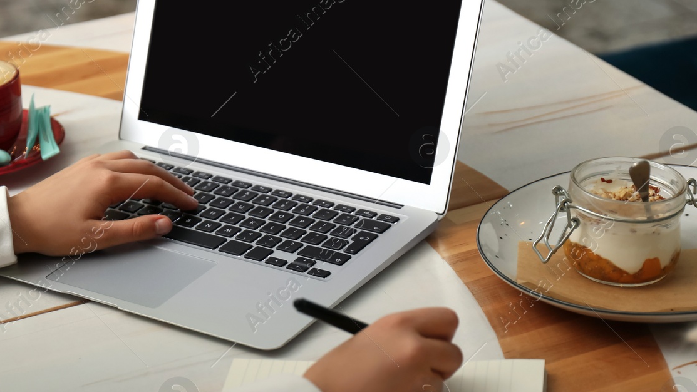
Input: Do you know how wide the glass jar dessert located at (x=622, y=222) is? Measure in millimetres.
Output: Maybe 93 millimetres.
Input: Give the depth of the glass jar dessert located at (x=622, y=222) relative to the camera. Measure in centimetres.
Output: Somewhere near 91.5 centimetres.
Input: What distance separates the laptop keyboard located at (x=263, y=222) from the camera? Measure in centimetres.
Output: About 103.6 centimetres.
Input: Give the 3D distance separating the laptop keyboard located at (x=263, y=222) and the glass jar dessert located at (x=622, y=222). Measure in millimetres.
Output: They're about 274 millimetres apart.
